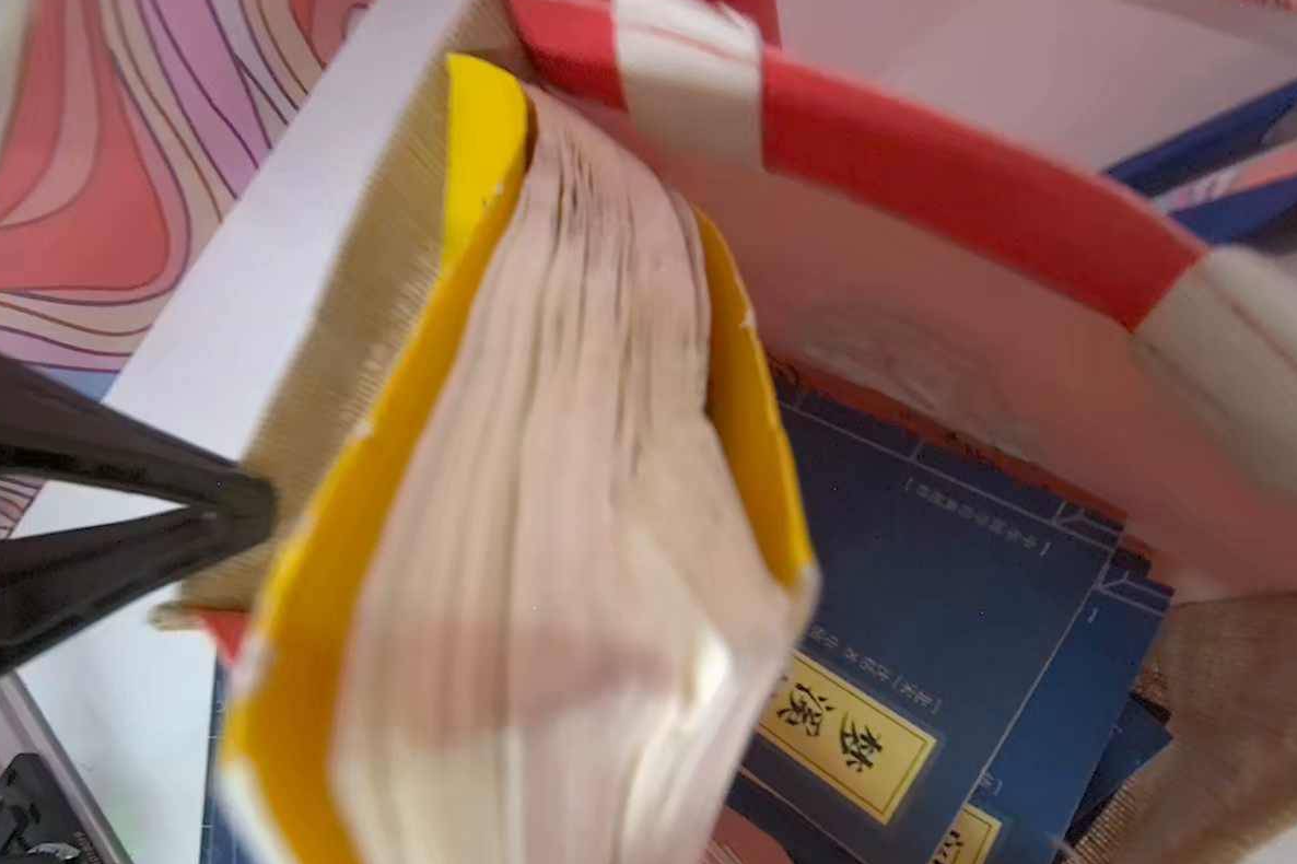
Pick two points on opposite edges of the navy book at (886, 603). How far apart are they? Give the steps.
True span ≈ 12.2 cm
Endpoints: (797, 810), (952, 452)
Span in pixels = √((952 - 797)² + (810 - 452)²) = 390 px
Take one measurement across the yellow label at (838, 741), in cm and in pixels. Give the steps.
True span ≈ 2.8 cm
Endpoints: (819, 774), (866, 697)
Span in pixels = √((866 - 819)² + (774 - 697)²) = 90 px
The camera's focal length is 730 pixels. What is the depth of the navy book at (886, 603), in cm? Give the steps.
Distance from the camera = focal length × true span / span in pixels = 730 × 12.2 / 390 = 22.8 cm
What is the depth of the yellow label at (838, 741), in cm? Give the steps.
Distance from the camera = focal length × true span / span in pixels = 730 × 2.8 / 90 = 22.7 cm
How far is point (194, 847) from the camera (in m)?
0.458
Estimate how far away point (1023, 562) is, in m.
0.230
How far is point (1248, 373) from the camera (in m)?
0.125
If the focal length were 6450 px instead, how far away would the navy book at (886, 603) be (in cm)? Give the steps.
Distance from the camera = focal length × true span / span in pixels = 6450 × 12.2 / 390 = 201.8 cm
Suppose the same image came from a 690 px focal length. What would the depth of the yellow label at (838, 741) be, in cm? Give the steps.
Distance from the camera = focal length × true span / span in pixels = 690 × 2.8 / 90 = 21.5 cm
